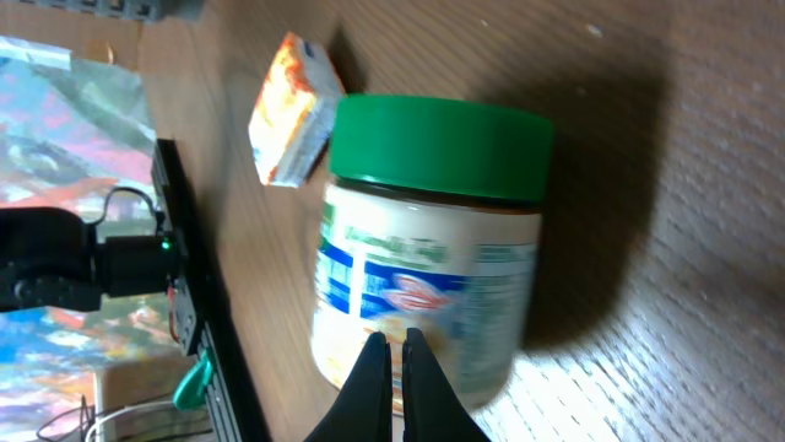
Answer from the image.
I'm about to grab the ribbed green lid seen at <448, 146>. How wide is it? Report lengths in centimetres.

My estimate is 2 centimetres.

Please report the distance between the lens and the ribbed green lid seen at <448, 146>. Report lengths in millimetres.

I'd estimate 96 millimetres.

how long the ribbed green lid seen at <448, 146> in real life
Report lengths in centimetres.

6 centimetres.

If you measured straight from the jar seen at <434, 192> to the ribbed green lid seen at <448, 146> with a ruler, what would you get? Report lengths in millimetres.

roughly 12 millimetres

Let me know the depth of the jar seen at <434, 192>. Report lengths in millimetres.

The jar seen at <434, 192> sits about 100 millimetres away.

